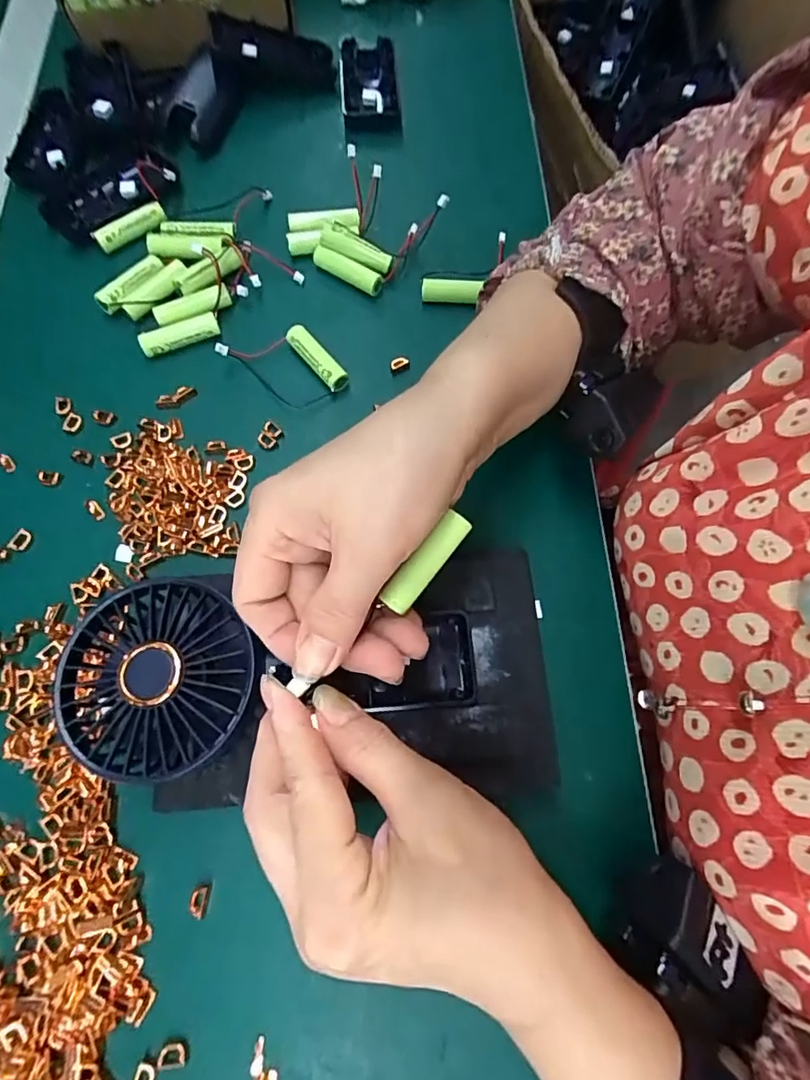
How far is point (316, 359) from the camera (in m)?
0.336
